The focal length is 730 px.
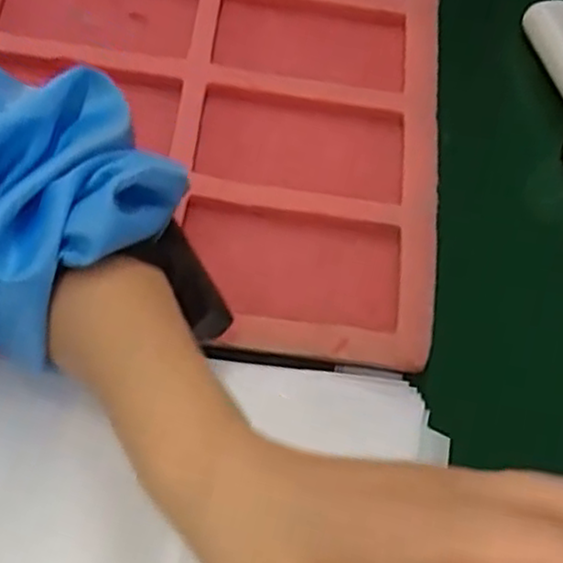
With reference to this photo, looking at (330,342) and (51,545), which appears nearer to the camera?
(51,545)

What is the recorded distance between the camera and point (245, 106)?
505mm

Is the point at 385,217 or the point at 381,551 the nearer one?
the point at 381,551

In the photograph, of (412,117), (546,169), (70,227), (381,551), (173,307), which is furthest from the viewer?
(546,169)

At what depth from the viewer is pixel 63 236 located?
294 millimetres

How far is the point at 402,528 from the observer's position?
0.216 metres

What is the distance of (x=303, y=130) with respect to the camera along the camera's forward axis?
513mm

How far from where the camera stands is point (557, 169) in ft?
1.955

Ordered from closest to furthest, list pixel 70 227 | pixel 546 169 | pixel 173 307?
1. pixel 70 227
2. pixel 173 307
3. pixel 546 169

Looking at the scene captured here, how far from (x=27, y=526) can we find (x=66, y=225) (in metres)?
0.172

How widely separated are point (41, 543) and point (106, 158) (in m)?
0.198

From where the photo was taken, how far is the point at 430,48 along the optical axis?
21.41 inches

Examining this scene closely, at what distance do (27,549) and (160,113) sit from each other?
11.91 inches

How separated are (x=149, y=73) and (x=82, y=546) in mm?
311

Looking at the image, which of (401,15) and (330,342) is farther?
(401,15)

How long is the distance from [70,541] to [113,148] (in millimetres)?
199

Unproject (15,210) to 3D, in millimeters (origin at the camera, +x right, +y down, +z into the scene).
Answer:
(-109, -29, 291)

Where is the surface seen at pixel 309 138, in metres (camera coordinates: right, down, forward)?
(0.019, -0.101, 0.515)

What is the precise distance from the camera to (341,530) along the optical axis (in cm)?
22.2

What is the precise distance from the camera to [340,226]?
1.545 feet

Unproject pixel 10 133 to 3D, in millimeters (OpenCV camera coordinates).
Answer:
(-114, -62, 299)

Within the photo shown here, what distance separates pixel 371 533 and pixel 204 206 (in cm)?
28.3

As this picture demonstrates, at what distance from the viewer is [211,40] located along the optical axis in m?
0.523
